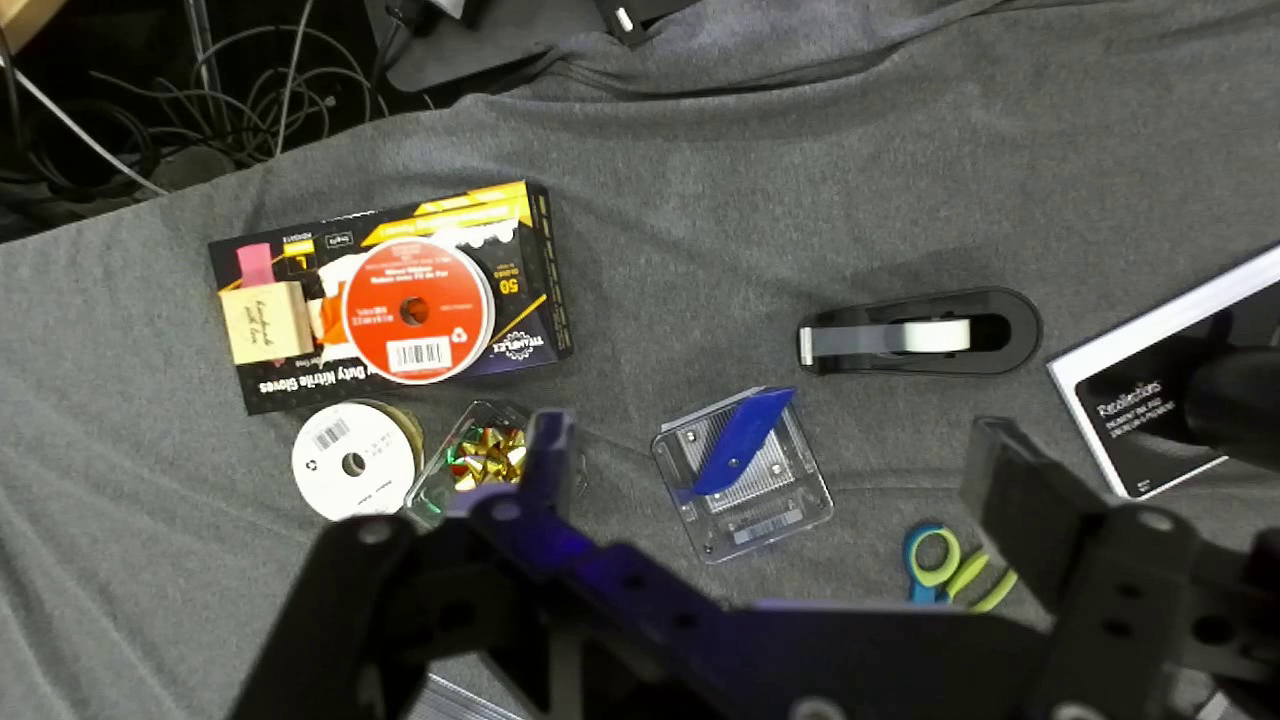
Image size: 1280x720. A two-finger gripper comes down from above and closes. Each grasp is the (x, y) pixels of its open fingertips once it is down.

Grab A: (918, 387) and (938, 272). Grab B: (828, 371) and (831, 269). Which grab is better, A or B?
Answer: A

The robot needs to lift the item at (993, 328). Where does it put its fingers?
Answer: [[914, 389], [921, 272]]

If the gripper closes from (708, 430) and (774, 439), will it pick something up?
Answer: Yes

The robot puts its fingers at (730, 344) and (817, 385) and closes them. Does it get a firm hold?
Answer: No

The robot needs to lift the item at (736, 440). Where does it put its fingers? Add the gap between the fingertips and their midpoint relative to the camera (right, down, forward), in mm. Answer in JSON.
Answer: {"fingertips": [[704, 429], [769, 457]], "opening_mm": 53, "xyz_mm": [72, 59, 550]}

